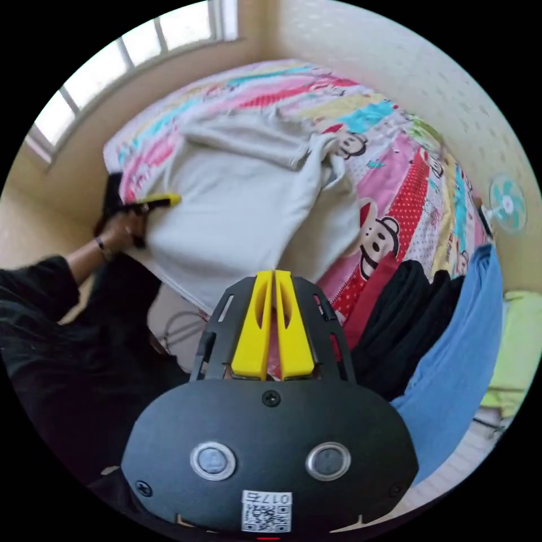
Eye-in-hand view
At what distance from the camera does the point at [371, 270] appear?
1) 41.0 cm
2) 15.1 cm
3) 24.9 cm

1

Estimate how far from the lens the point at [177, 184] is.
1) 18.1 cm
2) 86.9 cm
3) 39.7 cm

3

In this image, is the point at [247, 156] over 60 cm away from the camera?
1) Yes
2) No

2

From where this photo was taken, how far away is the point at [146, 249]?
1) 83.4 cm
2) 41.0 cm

2

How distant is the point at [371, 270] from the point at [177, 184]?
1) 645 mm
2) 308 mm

1

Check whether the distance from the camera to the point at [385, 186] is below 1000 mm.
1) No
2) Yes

2

